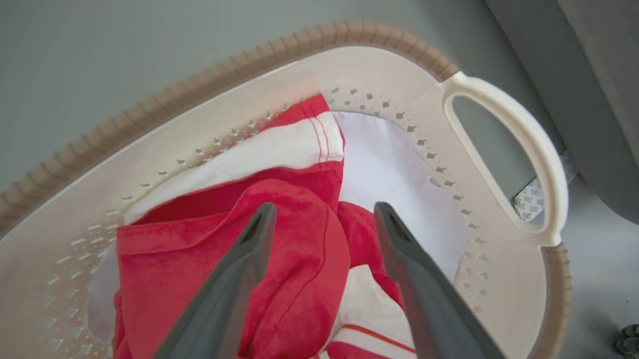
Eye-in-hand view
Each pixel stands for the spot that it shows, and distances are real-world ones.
The distance from the spot at pixel x=428, y=101 to the spot at pixel x=577, y=293 is 15.5 in.
The spot at pixel x=450, y=153 and the spot at pixel x=347, y=188 are 3.2 in apart.
The spot at pixel x=106, y=173 is at a depth of 5.4 in.
The distance of the spot at pixel x=430, y=164 from the spot at pixel x=106, y=173 is about 8.5 in.
The camera sees the spot at pixel x=529, y=281 at a depth of 5.6 in.
The spot at pixel x=347, y=188 and the spot at pixel x=577, y=293 differ in depth, and the closer of them is the spot at pixel x=347, y=188.
The spot at pixel x=428, y=101 appears at a camera distance of 6.2 in.
The camera is separated from the spot at pixel x=450, y=153 by 6.7 in.
